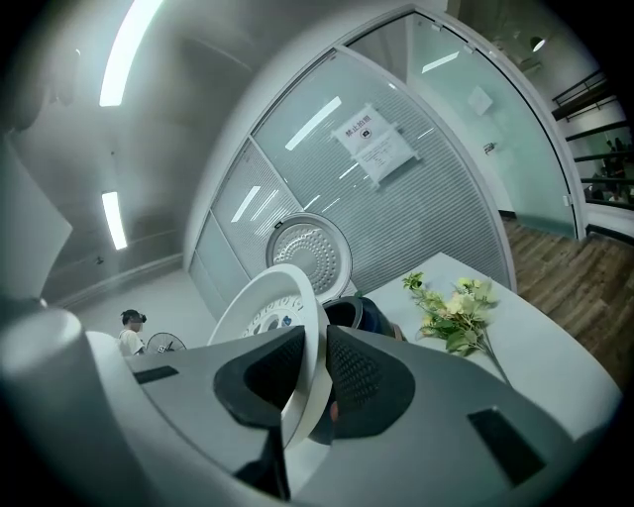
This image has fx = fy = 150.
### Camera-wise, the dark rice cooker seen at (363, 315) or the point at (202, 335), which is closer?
the dark rice cooker seen at (363, 315)

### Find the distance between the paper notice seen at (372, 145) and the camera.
0.781 m

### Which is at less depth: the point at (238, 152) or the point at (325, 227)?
the point at (325, 227)

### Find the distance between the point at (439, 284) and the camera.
0.449 m

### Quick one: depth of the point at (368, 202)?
0.924 m

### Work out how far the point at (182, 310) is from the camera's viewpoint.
2.441 m

